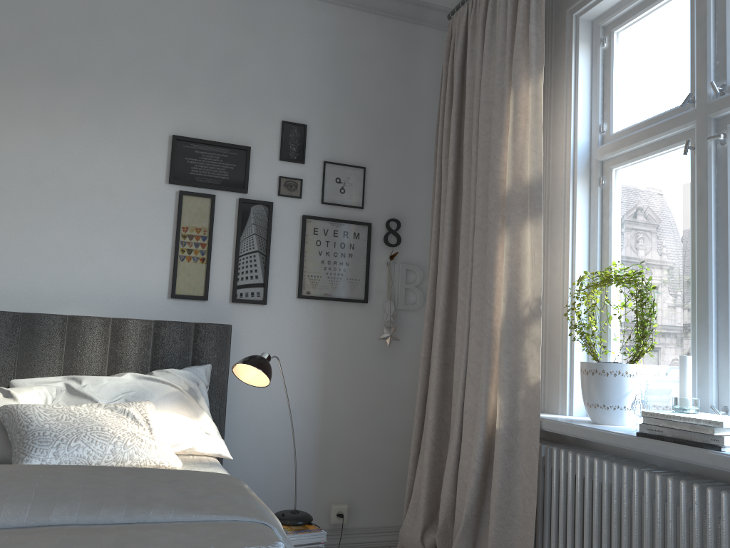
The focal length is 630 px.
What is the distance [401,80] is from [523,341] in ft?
5.64

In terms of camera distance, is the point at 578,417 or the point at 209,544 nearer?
the point at 209,544

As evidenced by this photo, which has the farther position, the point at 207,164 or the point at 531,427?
the point at 207,164

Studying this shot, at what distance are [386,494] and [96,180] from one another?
2045 millimetres

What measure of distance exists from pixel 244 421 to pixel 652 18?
239 cm

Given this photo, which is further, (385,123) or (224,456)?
(385,123)

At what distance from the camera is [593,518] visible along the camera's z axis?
2049mm

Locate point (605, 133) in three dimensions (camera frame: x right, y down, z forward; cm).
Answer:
(95, -60, 250)

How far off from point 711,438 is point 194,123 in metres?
2.48

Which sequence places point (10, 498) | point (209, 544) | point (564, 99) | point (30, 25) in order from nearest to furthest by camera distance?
point (209, 544) → point (10, 498) → point (564, 99) → point (30, 25)

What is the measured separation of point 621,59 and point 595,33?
17 cm

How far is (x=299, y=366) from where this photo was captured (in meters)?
3.09

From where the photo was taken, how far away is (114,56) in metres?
2.90

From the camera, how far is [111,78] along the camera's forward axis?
9.49 ft

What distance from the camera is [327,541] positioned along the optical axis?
3.05 m

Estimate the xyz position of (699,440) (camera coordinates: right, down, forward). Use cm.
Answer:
(90, 41, 169)

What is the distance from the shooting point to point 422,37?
11.4 ft

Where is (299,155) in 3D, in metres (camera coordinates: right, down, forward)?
(-0.33, -0.65, 3.17)

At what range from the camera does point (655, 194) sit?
226 cm

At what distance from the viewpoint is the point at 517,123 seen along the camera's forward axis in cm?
248

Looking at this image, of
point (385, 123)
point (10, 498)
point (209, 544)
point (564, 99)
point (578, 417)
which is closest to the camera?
point (209, 544)

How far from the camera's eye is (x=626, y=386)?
6.90 feet

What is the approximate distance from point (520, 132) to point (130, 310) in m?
1.84
